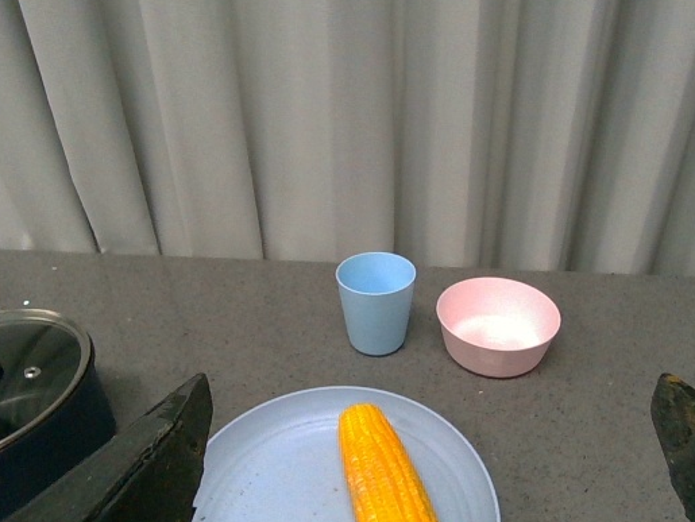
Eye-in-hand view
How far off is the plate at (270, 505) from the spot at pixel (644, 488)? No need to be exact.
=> ~11 inches
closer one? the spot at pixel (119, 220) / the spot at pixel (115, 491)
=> The closer one is the spot at pixel (115, 491).
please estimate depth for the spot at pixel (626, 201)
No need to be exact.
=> It's about 25 inches away.
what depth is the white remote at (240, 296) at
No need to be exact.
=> No white remote in view, so I can't say.
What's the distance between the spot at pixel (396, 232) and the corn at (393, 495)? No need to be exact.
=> I'd say 16 inches.
